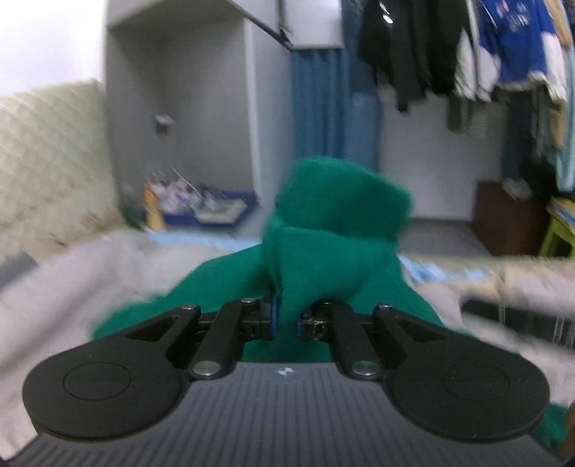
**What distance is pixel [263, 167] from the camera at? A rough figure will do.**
Looks like 4 feet.

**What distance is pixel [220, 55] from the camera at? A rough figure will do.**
Looks like 3 feet.

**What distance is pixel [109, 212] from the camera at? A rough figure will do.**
Looks like 3 feet.

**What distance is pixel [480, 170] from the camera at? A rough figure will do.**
Looks like 6 feet.

